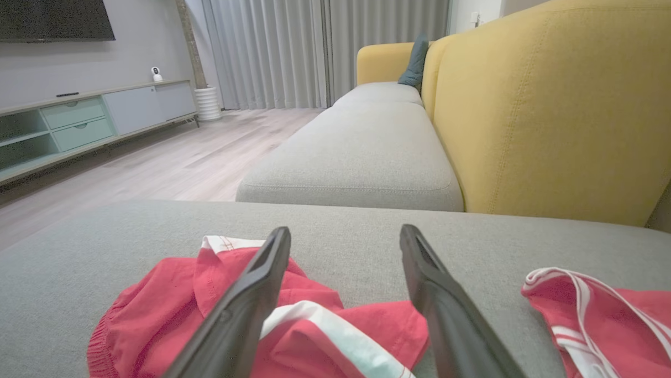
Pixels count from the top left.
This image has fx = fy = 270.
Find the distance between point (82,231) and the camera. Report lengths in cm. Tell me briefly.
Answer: In this image, the depth of point (82,231) is roughly 45.0cm.
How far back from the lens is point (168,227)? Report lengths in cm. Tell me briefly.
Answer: Looking through the camera, point (168,227) is about 42.9cm away.
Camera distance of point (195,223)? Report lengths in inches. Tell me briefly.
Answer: Looking through the camera, point (195,223) is about 17.2in away.
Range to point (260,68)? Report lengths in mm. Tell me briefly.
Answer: In camera coordinates, point (260,68) has a depth of 3829mm.
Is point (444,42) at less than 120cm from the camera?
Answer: No
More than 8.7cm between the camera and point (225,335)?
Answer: No
